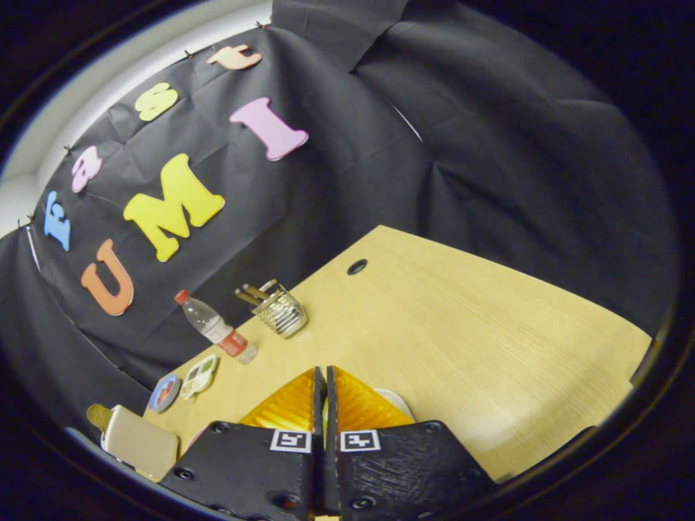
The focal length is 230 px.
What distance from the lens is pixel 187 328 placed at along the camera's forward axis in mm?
728

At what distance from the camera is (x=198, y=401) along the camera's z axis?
1.239ft

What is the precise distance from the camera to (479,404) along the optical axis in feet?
0.498

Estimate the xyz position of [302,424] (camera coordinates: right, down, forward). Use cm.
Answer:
(-1.7, 7.9, 7.3)

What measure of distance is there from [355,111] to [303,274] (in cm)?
74.0

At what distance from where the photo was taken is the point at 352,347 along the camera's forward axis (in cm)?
34.0

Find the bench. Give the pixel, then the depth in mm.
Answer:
[442,311], 302 mm

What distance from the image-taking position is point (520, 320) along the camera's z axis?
205mm

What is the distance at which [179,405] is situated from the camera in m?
0.388

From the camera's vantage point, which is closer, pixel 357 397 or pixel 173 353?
pixel 357 397

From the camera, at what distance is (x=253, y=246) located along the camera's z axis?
763 millimetres

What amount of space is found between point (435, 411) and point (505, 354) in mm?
99

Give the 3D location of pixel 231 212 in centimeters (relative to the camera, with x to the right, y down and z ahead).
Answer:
(-39.6, -19.2, 71.6)

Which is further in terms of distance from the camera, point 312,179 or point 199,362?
point 312,179

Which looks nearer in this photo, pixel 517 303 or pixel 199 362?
pixel 517 303

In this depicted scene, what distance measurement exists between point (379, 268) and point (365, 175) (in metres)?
0.467

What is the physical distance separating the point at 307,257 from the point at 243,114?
2.221 ft

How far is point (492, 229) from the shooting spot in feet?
2.363

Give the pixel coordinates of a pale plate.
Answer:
[398, 402]
